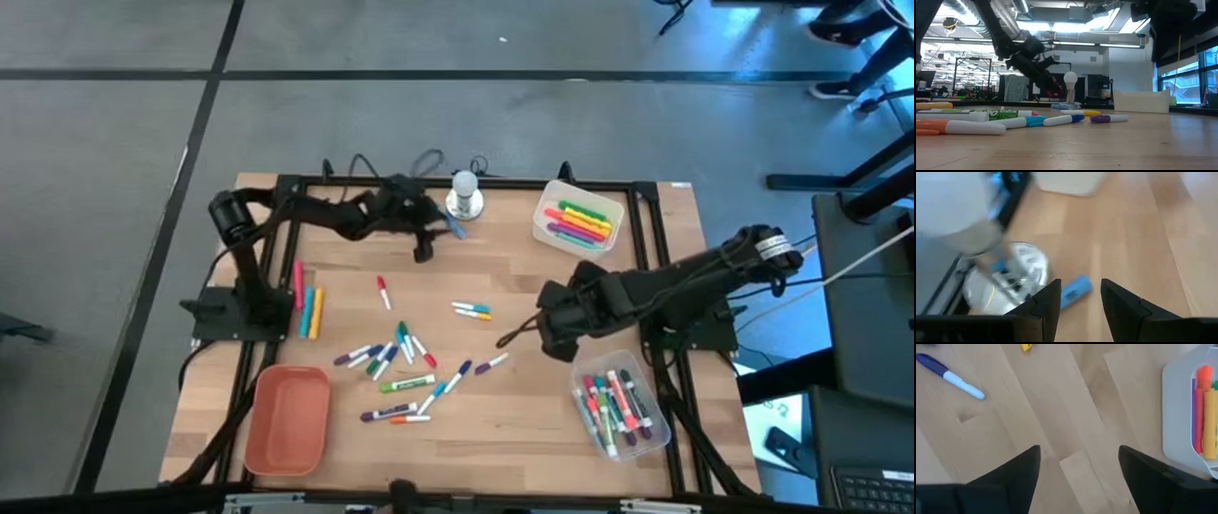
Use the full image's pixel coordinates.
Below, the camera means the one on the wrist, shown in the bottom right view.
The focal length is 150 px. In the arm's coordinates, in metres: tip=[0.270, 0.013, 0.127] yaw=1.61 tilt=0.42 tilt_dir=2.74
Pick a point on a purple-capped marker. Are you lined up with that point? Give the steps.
Purple-capped marker: at (952, 376)
Where the gripper would land: (1057, 442)
Gap right in the picture: about -0.139 m
Gap up in the picture: about 0.086 m
Picture right, in the arm's axes = (cos(yaw), sin(yaw)) = (cos(1.61), sin(1.61)) = (-0.039, 0.999)
Picture up, in the arm's axes = (-sin(yaw), cos(yaw)) = (-0.999, -0.039)
Move = gap right * picture right + gap up * picture up = -0.139 * (-0.039, 0.999) + 0.086 * (-0.999, -0.039) = (-0.080, -0.142) m
Target = tip + move = (0.270, 0.013) + (-0.080, -0.142) = (0.190, -0.129) m
Distance to move = sqrt((-0.080)^2 + (-0.142)^2) = 0.163 m
Lined up (within 0.02 m)? 0.163 >= 0.02, so no
